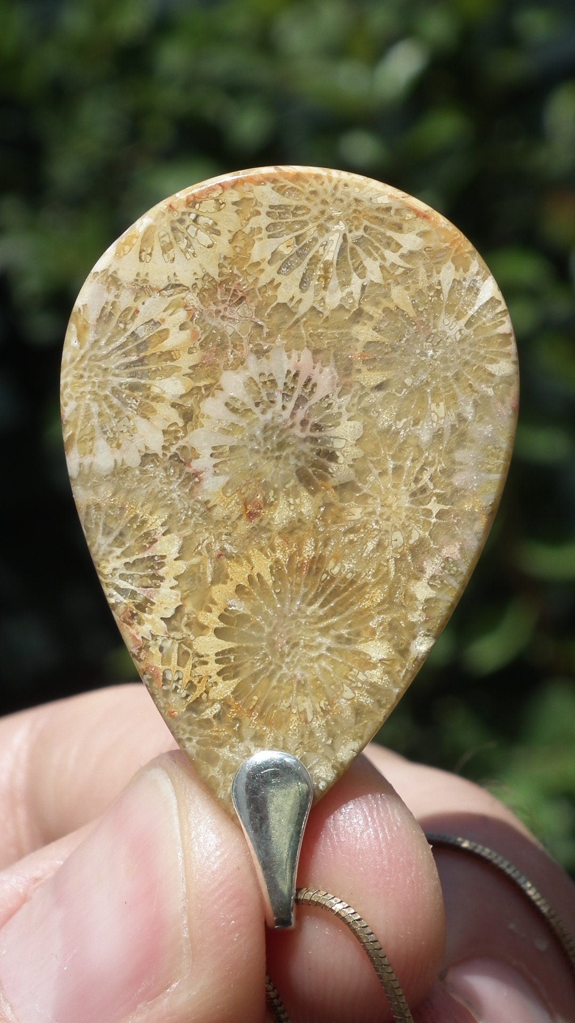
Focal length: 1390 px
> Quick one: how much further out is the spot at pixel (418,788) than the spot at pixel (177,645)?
2.7 cm.
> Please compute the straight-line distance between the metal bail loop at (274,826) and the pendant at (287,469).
roughly 2.5 cm
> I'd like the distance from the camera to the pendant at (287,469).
It's about 9.9 cm away.
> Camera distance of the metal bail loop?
The metal bail loop sits about 9.7 cm away.
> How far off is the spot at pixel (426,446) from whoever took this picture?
Approximately 9.9 cm.
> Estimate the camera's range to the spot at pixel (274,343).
Estimated at 9.9 cm.
